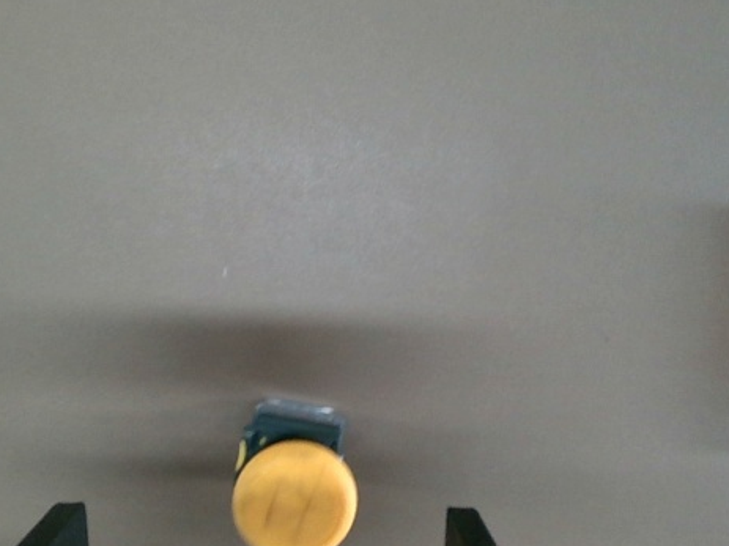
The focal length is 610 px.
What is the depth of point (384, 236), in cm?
26.3
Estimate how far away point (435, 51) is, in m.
0.259
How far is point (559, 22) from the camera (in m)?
0.261
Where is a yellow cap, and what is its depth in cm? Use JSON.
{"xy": [296, 491], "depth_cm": 18.9}
